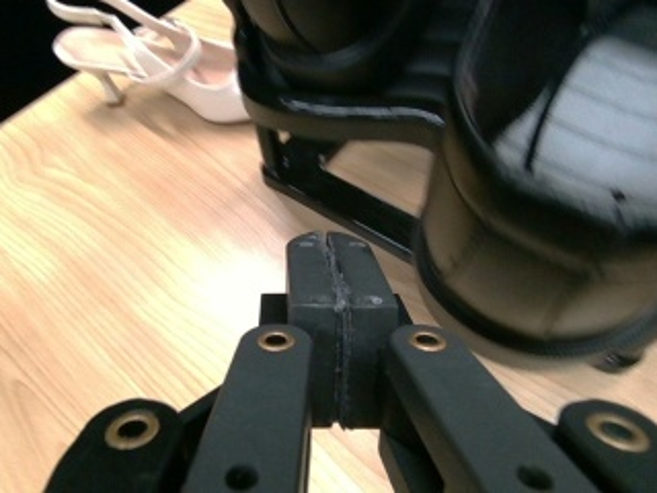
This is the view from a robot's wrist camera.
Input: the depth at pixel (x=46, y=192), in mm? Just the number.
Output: 365
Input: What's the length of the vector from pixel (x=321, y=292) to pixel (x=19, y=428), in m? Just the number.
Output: 0.277
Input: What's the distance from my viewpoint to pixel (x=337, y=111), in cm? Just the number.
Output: 22.9
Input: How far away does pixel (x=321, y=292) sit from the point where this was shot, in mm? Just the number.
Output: 86
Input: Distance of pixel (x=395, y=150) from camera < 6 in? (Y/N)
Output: N
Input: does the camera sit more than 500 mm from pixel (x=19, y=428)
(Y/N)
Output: N
